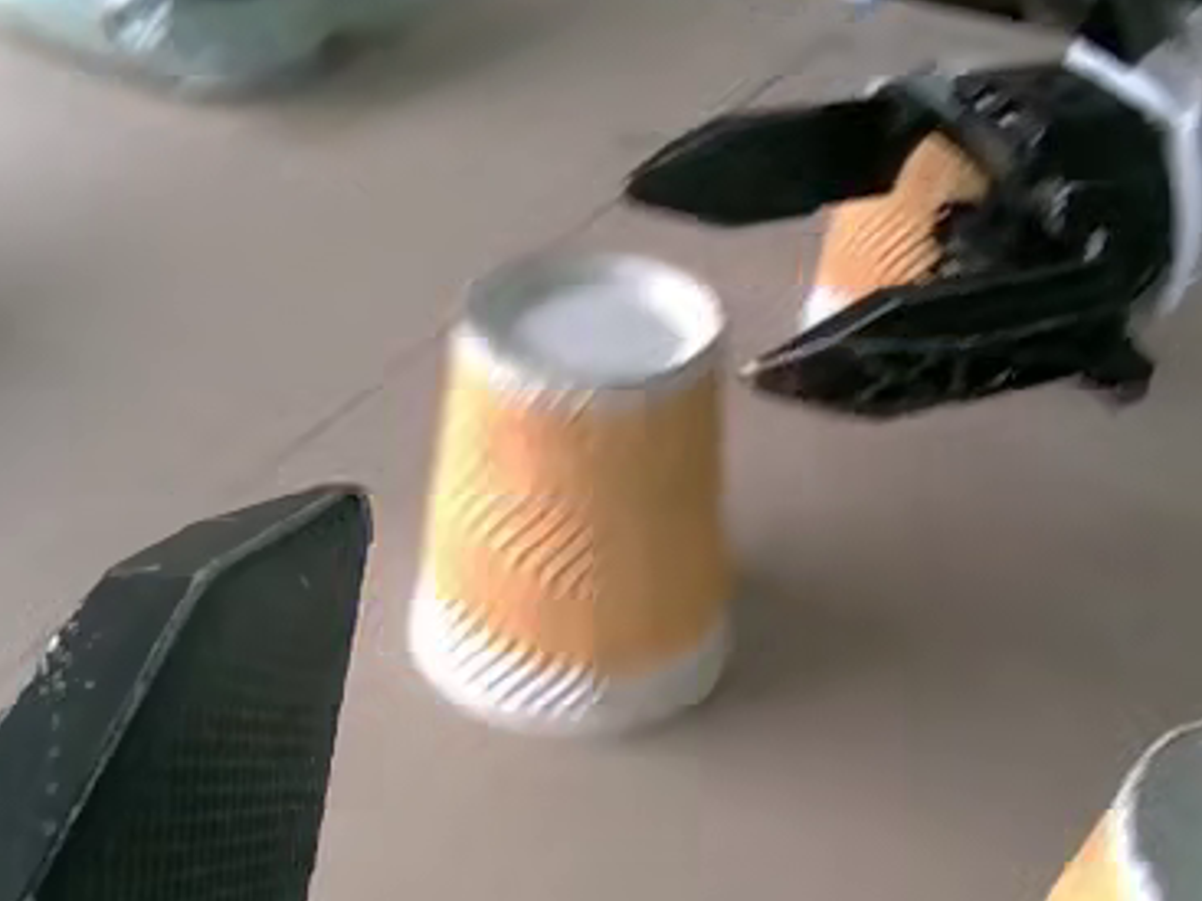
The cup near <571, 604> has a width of 60 mm.
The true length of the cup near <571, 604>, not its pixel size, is 98 mm.
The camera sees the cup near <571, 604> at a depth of 262 mm.
